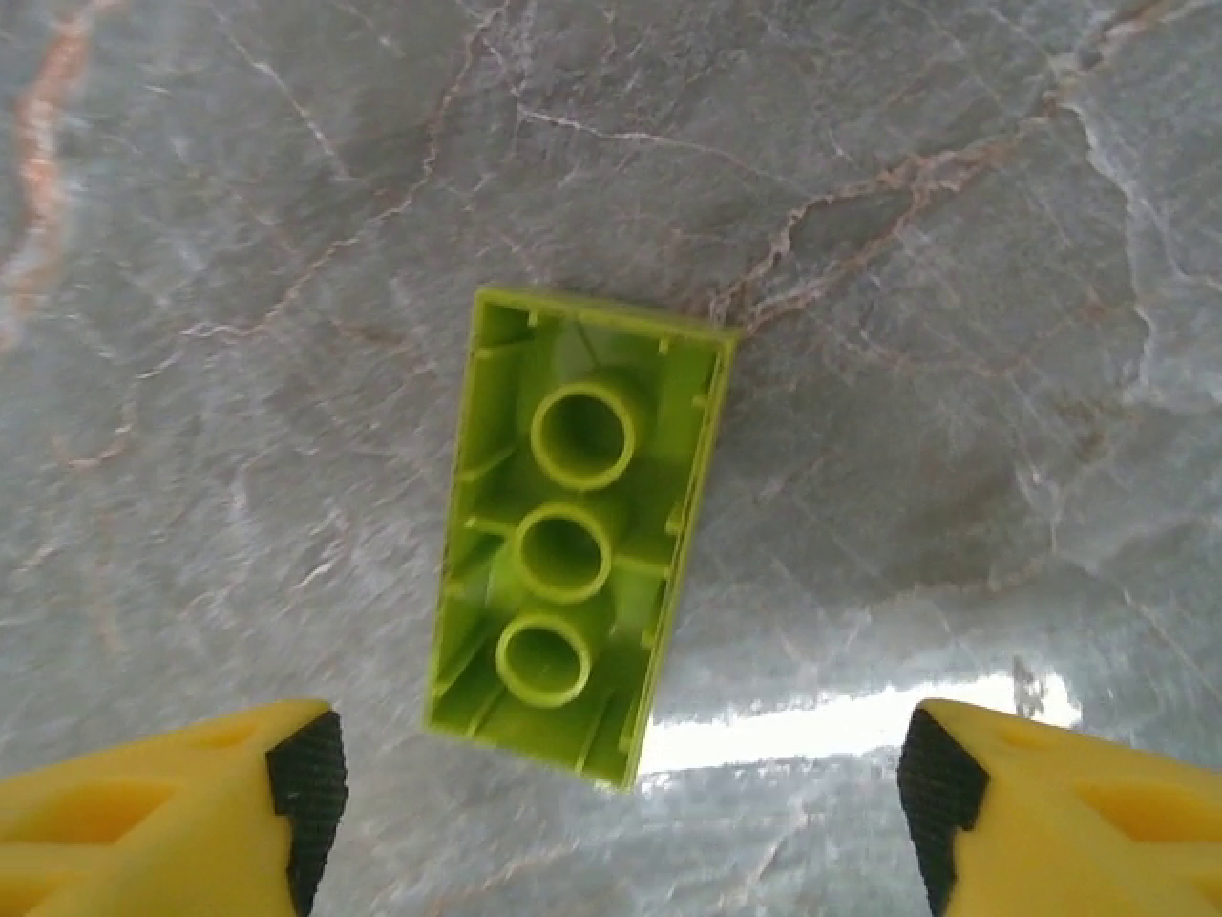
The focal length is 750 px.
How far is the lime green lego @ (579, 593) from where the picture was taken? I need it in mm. approximately 98 mm
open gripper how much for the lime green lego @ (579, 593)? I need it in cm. approximately 3.2 cm
